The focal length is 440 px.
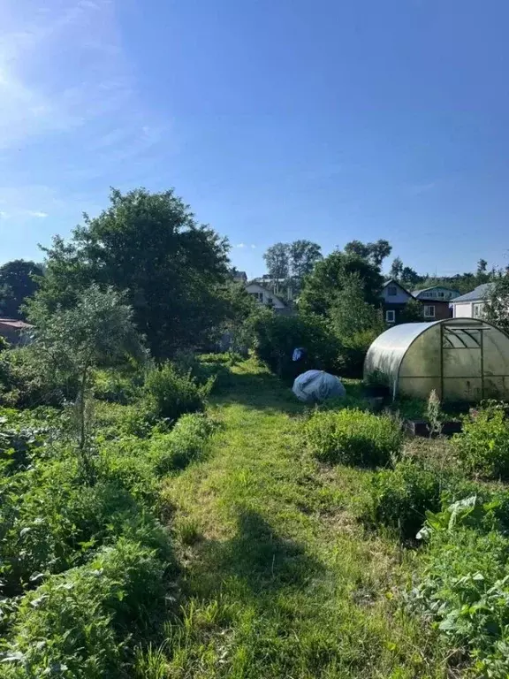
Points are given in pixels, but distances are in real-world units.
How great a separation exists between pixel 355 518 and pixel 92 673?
2.92m

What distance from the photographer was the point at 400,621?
285 centimetres

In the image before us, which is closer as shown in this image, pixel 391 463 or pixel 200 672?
pixel 200 672

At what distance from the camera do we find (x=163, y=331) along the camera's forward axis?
17172 millimetres

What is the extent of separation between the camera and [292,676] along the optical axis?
2.45 metres

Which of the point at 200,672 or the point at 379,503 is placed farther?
the point at 379,503

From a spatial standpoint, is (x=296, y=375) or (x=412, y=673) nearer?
(x=412, y=673)

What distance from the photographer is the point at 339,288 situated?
29688mm

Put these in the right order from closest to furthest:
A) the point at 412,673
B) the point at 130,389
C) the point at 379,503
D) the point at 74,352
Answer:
the point at 412,673 → the point at 379,503 → the point at 74,352 → the point at 130,389

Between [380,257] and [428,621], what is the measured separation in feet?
220

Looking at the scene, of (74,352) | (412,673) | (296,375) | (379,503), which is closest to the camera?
(412,673)

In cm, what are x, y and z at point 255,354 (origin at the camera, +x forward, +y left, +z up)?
(1839, -6, -61)

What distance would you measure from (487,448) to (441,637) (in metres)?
3.80

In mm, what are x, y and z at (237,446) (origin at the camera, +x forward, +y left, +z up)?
(7117, 278, -1732)

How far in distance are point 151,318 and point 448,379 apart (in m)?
10.9

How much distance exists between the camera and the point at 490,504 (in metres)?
3.48

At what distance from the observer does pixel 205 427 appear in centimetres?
811

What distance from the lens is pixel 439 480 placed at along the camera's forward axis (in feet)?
14.7

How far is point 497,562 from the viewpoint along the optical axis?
267cm

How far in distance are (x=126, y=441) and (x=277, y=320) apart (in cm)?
1047

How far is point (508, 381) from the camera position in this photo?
35.9ft

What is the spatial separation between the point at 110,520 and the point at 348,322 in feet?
56.3

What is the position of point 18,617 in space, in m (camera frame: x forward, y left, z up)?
(2.72, 1.46, -1.71)
